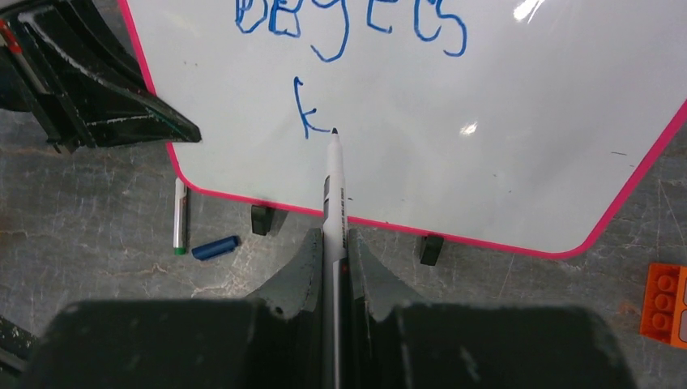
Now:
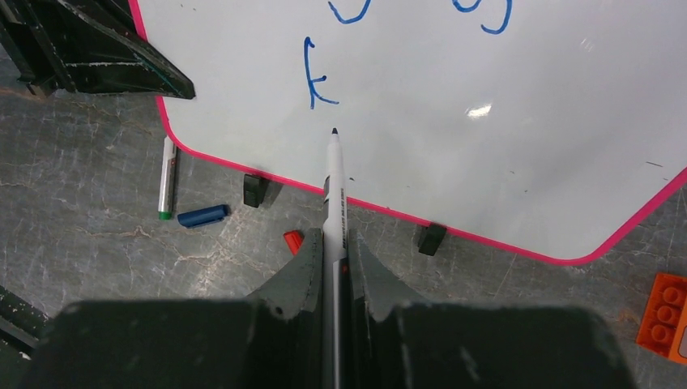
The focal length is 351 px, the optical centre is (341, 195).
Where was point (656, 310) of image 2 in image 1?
[654, 300]
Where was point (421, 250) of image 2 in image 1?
[423, 262]
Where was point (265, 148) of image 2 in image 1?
[269, 179]
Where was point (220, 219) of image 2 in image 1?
[232, 249]
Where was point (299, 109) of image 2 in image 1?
[295, 139]
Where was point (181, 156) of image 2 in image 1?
[192, 194]
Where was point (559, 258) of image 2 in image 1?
[551, 251]
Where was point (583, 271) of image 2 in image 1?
[579, 268]
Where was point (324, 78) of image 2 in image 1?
[314, 110]
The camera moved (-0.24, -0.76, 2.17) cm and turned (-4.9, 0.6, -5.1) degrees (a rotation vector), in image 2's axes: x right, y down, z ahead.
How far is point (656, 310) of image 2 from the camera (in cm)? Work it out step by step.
Match in image 1: (654, 300)
Lens distortion: small
Without the rotation = (654, 300) rotated by (4.9, -0.6, 5.1) degrees = (631, 293)
Disparity in x = 631 - 656 = -25 px
Pixels from centre = 631 - 341 = 290 px
Depth = (focal length * move right - pixels from centre * move ahead) / disparity = (351 * (-0.24) - 290 * 2.17) / (-25) = (-84.24 - 629.3) / (-25) = -713.54 / (-25) = 28.5 cm
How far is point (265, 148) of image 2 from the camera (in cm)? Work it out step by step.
Match in image 1: (269, 179)
Lens distortion: small
Without the rotation = (269, 179) rotated by (4.9, -0.6, 5.1) degrees = (268, 142)
Disparity in y = 142 - 148 = -6 px, too small to triangulate
Depth by eye: about 27.2 cm
